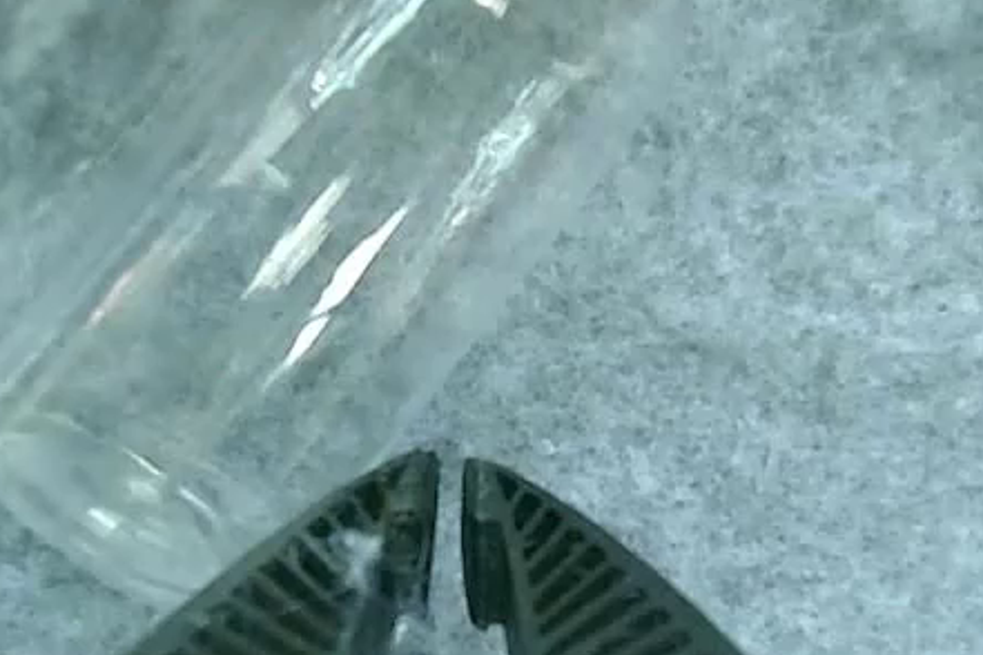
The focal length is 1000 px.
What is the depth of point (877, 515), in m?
0.134
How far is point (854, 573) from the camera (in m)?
0.133
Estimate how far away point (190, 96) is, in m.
0.141
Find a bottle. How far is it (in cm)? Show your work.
Pixel: (241, 344)
Endpoints: (256, 56), (518, 278)
Size in pixels = √((518 − 256)² + (278 − 56)²) = 343 px
Real size ≈ 4.9 cm
Depth = focal length × real size ÷ size in pixels = 1000 × 4.9 ÷ 343 = 14.3 cm
